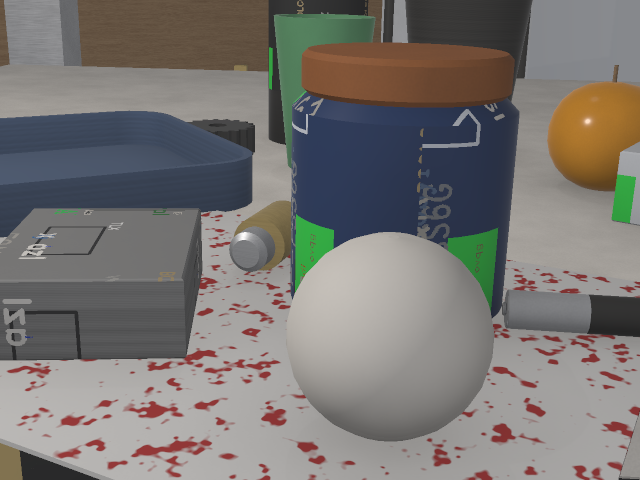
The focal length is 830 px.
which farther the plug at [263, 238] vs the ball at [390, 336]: The plug.
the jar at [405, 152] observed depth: 0.264 m.
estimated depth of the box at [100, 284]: 0.266 m.
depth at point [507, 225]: 0.297 m.
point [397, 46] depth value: 0.309 m.
